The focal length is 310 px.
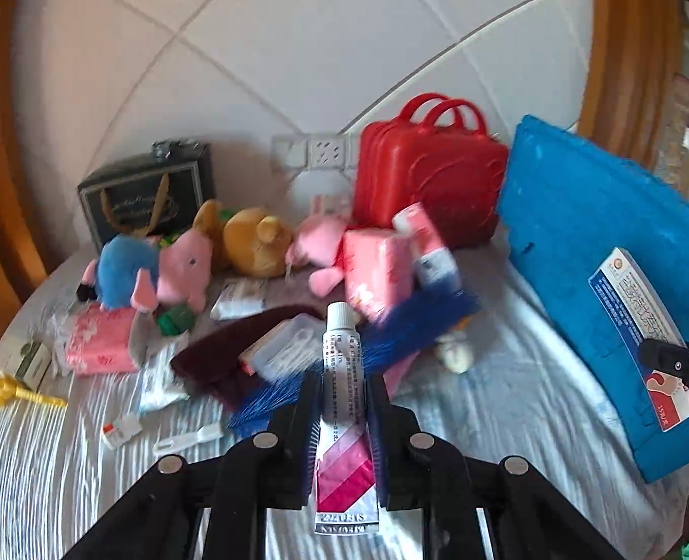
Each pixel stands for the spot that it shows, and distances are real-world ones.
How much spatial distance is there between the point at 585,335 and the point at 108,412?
652 millimetres

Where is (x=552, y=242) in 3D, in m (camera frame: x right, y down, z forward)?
(0.320, -0.063, 0.403)

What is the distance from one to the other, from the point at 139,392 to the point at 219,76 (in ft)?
1.969

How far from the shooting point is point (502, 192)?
0.503 metres

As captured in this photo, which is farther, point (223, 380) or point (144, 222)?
point (144, 222)

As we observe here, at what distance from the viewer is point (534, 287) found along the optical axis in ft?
1.531

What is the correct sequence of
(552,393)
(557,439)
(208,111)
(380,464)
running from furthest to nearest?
(208,111), (552,393), (557,439), (380,464)

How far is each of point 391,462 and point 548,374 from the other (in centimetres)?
41.2

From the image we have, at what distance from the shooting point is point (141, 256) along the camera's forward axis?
32.0cm

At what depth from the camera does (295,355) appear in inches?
12.29

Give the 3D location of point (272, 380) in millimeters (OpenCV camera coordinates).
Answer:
(-71, 99, 294)

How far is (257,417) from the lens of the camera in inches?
10.61

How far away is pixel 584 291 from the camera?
350mm

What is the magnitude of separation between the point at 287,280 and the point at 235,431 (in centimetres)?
22.6

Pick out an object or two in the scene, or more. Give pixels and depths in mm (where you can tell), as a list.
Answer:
- white ointment tube (341, 359): 124 mm
- striped tablecloth (88, 491)
- dark red cloth (225, 359): 300 mm
- blue crate (595, 242): 313 mm

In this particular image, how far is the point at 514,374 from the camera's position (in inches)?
14.26

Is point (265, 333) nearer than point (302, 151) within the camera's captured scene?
Yes

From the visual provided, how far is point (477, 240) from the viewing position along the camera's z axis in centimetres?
56.7
